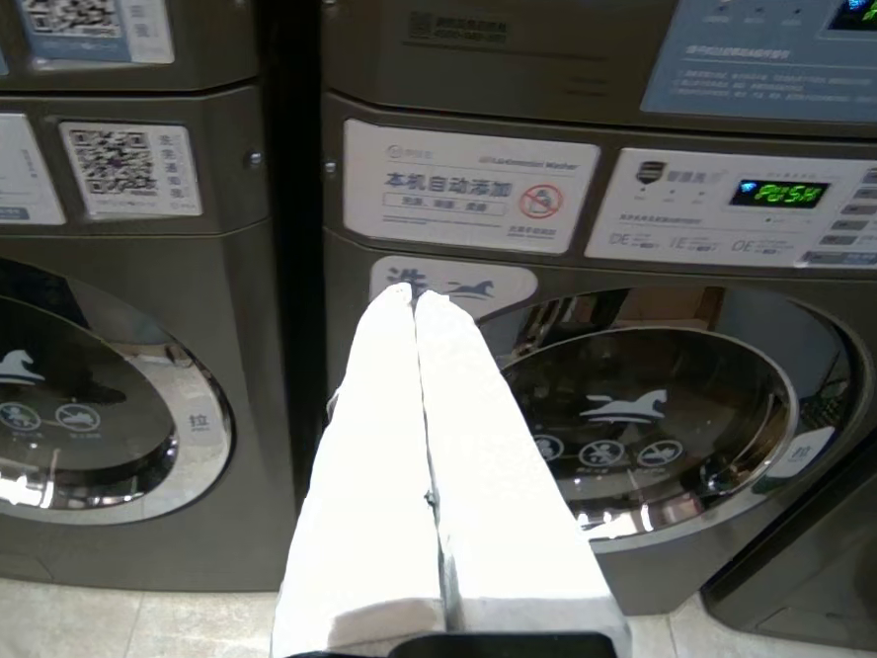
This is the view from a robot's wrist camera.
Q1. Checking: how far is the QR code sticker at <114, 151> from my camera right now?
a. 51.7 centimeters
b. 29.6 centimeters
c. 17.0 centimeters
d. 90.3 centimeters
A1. a

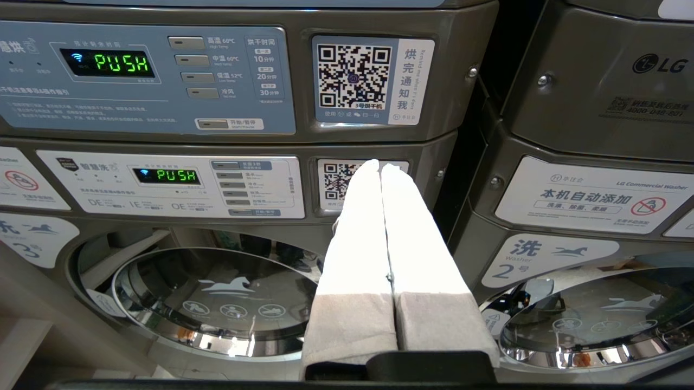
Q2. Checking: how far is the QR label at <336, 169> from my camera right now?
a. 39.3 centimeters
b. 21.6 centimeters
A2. a

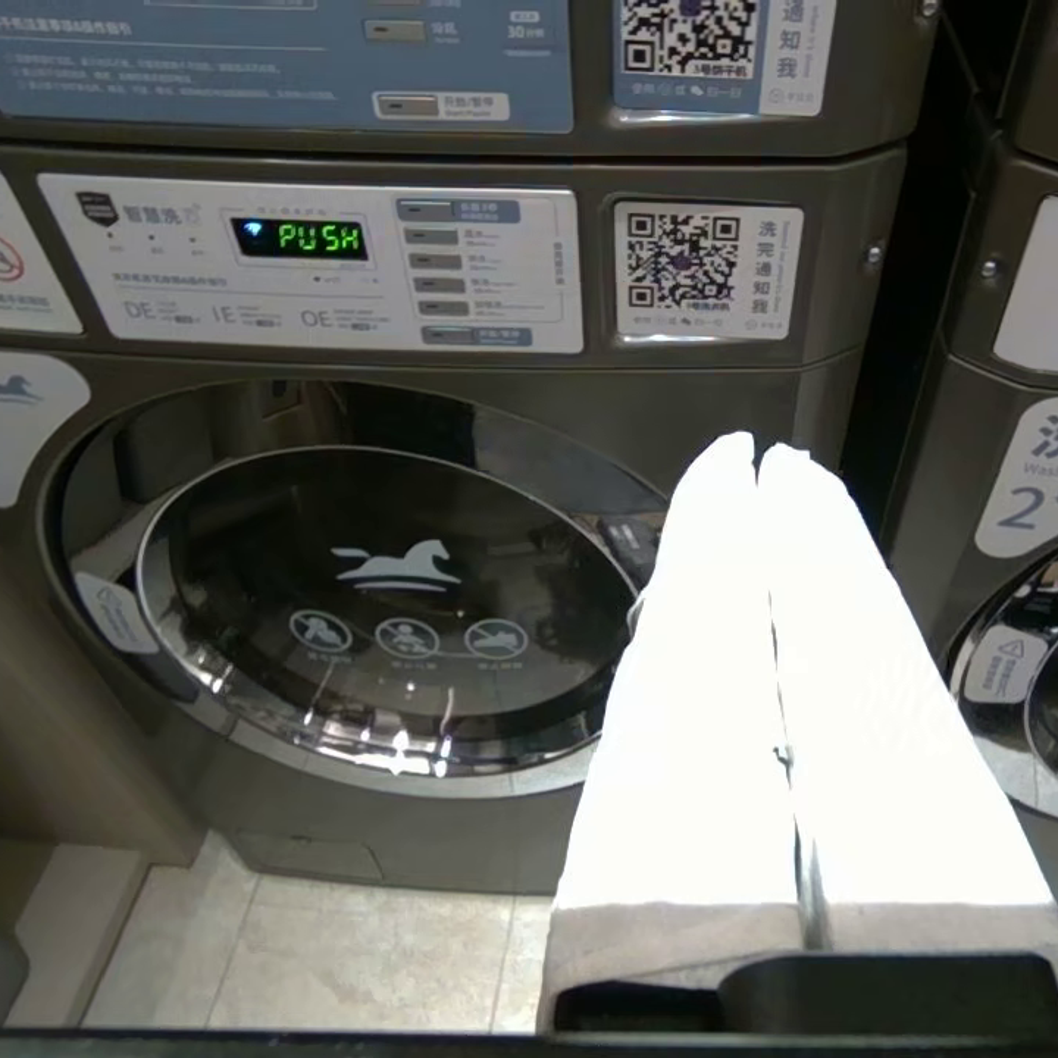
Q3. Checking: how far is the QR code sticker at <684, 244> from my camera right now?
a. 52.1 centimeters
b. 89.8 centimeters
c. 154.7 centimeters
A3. a

